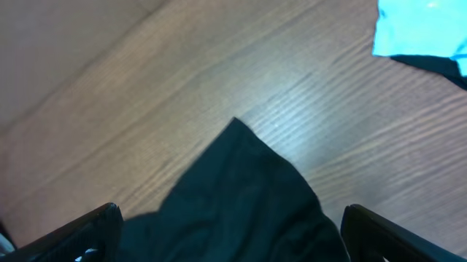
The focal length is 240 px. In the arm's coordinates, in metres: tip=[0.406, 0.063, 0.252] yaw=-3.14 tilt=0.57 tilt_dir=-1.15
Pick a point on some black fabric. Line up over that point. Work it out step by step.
Black fabric: pixel (238, 214)
Going straight down, the gripper lands at: (277, 169)
Gap right in the picture ≈ -0.058 m
Gap up in the picture ≈ -0.067 m
Picture right, in the arm's axes = (cos(yaw), sin(yaw)) = (cos(-3.14), sin(-3.14)) = (-1.000, -0.002)
Picture up, in the arm's axes = (-sin(yaw), cos(yaw)) = (0.002, -1.000)
Move = gap right · picture right + gap up · picture up = -0.058 · (-1.000, -0.002) + (-0.067) · (0.002, -1.000) = (0.058, 0.067) m
New position = tip + move = (0.406, 0.063) + (0.058, 0.067) = (0.464, 0.130) m
Distance to move = √(0.058² + 0.067²) = 0.089 m
Already lined up (within 0.02 m)? 0.089 ≥ 0.02, so no
